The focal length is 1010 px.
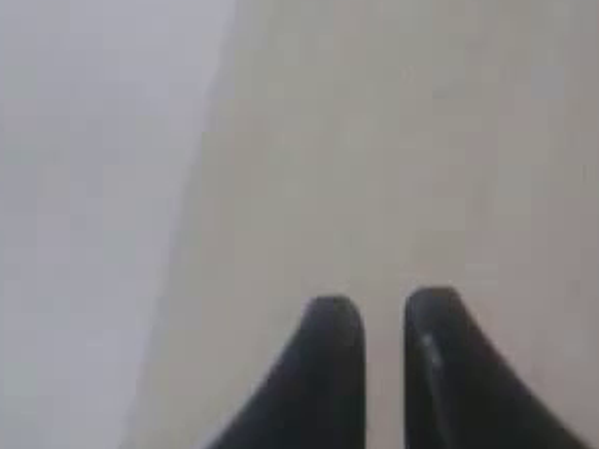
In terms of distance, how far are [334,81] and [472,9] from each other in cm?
11.8

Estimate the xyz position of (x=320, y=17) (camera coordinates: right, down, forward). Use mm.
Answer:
(10, -105, 510)

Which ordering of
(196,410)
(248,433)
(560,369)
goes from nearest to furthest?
(248,433), (560,369), (196,410)

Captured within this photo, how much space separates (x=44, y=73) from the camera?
0.62 meters

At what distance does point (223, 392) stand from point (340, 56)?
0.20 meters

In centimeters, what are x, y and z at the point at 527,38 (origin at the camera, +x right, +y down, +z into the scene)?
(7.9, -6.5, 34.4)

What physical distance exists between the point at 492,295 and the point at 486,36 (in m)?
0.10

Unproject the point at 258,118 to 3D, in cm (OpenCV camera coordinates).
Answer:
(-2.3, -6.0, 56.7)

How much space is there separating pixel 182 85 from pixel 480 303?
1.148 feet

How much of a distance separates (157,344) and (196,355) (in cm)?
7.5

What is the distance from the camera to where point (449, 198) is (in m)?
0.38

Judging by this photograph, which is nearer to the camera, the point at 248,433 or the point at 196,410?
the point at 248,433

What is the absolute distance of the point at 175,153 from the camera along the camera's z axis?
66.6 centimetres

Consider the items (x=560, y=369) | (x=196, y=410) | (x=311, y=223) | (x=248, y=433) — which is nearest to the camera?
(x=248, y=433)

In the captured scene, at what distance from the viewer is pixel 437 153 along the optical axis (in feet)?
1.27

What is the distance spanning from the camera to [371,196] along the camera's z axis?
43.4cm

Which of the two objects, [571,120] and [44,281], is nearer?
[571,120]

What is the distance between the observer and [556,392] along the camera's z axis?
1.015 ft

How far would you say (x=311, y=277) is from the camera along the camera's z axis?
0.47 m

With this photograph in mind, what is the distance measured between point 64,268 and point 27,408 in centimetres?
10.3

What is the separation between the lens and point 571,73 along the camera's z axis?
12.59 inches

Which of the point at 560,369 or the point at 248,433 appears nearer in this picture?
the point at 248,433

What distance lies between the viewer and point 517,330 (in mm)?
330
